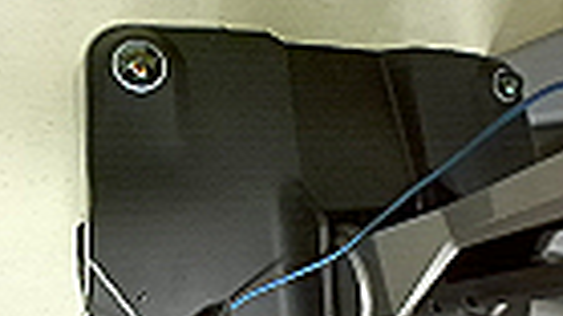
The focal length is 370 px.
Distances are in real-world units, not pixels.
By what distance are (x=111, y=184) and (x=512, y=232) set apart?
0.346m

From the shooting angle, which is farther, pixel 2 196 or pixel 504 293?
pixel 2 196

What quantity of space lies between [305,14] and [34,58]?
1.709ft

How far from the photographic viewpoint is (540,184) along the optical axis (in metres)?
0.226

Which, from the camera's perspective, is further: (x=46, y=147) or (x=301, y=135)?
(x=46, y=147)

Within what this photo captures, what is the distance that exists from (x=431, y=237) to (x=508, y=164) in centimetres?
35.3

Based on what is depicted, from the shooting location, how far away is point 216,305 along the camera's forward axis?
0.120 m

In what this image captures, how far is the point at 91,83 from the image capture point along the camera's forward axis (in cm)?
36.8

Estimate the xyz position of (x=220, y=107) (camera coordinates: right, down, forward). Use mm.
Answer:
(-67, -56, 409)

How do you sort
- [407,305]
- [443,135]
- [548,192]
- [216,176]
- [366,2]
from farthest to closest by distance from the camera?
[366,2] > [443,135] > [216,176] > [407,305] > [548,192]

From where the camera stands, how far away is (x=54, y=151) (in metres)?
0.600

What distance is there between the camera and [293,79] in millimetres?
489

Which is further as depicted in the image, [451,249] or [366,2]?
[366,2]

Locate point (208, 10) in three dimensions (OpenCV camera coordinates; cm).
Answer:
(-14.2, -28.9, 72.1)

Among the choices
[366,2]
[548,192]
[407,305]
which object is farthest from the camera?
[366,2]

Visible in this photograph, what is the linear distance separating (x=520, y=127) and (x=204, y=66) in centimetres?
49.7

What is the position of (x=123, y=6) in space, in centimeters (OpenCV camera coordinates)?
(-28.1, -27.1, 65.9)

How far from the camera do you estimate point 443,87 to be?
1.763 ft

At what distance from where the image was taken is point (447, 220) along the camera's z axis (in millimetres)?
281

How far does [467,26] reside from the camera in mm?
975

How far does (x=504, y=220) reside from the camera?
0.242 meters

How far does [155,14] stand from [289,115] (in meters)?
0.406

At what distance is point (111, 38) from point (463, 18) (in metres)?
0.918
